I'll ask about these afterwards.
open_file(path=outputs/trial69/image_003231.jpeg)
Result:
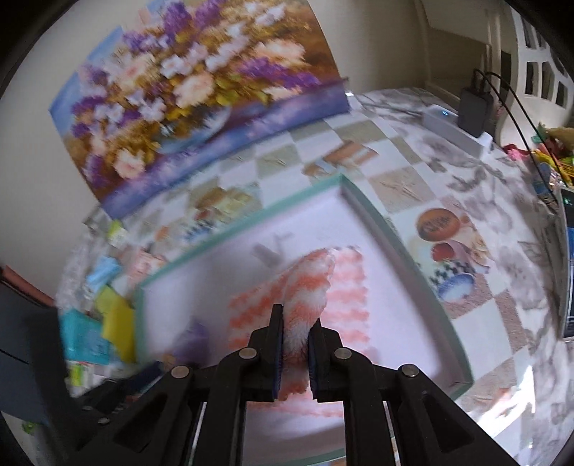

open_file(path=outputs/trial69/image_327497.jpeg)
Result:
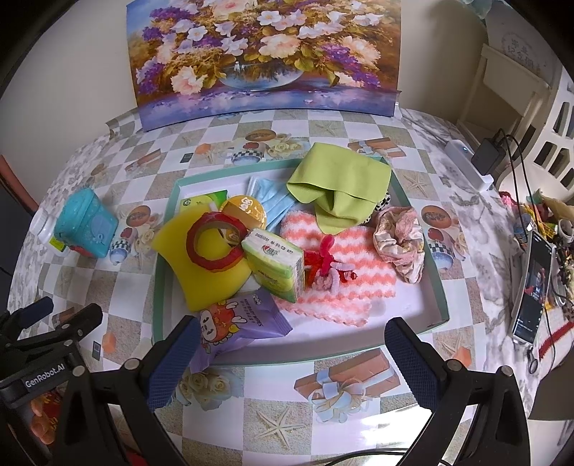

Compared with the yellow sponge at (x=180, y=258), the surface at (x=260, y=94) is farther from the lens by 168mm.
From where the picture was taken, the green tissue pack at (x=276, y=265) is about 155mm away.
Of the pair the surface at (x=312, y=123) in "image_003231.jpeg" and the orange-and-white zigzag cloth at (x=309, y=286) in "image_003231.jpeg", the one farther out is the surface at (x=312, y=123) in "image_003231.jpeg".
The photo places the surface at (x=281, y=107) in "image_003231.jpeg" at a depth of 316mm.
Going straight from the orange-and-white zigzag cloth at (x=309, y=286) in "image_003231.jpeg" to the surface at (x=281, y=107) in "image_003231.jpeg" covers 337mm.
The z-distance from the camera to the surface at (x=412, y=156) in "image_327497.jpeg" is 313mm.
